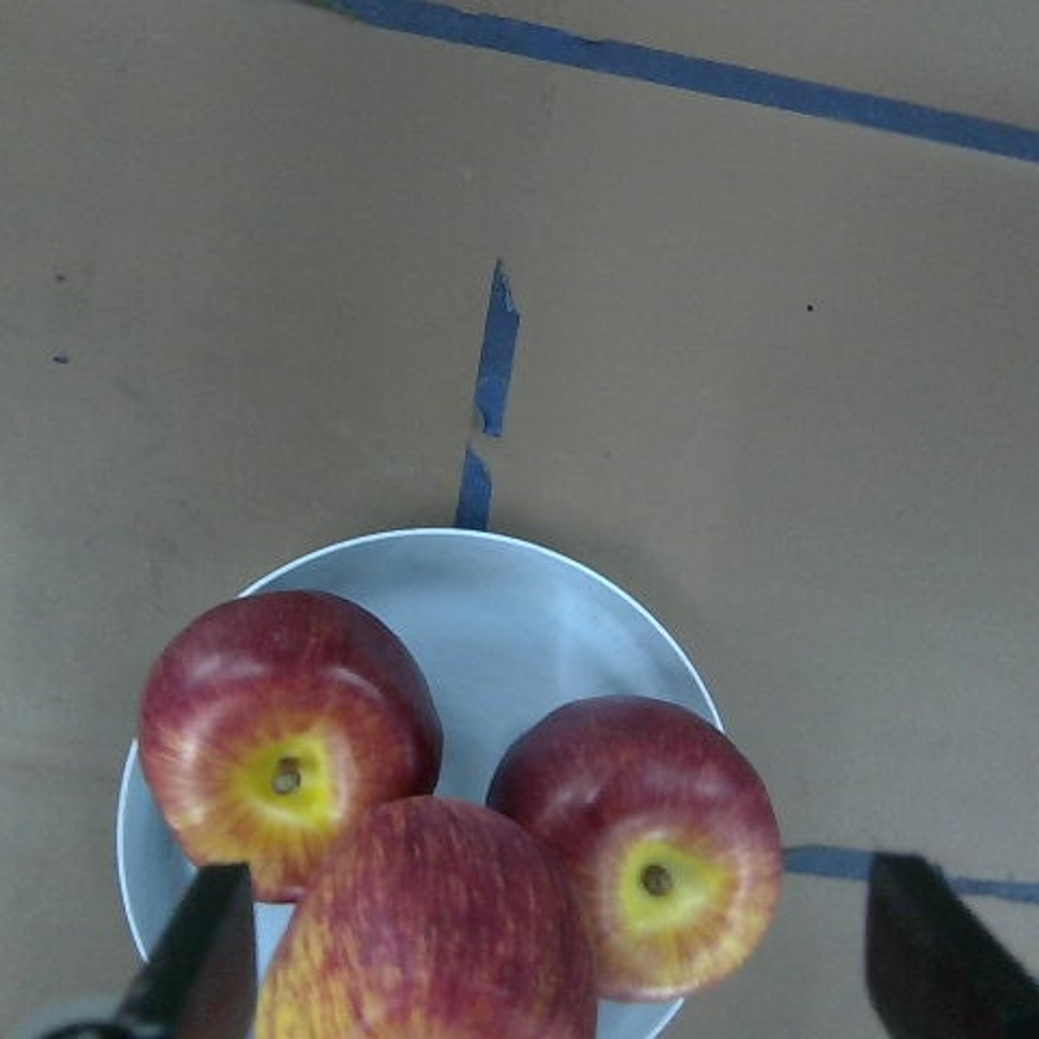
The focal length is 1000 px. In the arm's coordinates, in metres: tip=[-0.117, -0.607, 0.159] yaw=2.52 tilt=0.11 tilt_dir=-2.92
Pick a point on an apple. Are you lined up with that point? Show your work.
Apple: at (574, 972)
Where the gripper would land: (488, 705)
Gap right in the image ≈ 0.009 m
Gap up in the image ≈ -0.033 m
Image right, in the arm's axes = (cos(yaw), sin(yaw)) = (cos(2.52), sin(2.52)) = (-0.813, 0.582)
Image up, in the arm's axes = (-sin(yaw), cos(yaw)) = (-0.582, -0.813)
Move = gap right × image right + gap up × image up = 0.009 × (-0.813, 0.582) + (-0.033) × (-0.582, -0.813) = (0.012, 0.032) m
Goal = tip + move = (-0.117, -0.607) + (0.012, 0.032) = (-0.105, -0.575) m
Distance to move = √(0.012² + 0.032²) = 0.034 m
Lined up (within 0.02 m)? 0.034 ≥ 0.02, so no
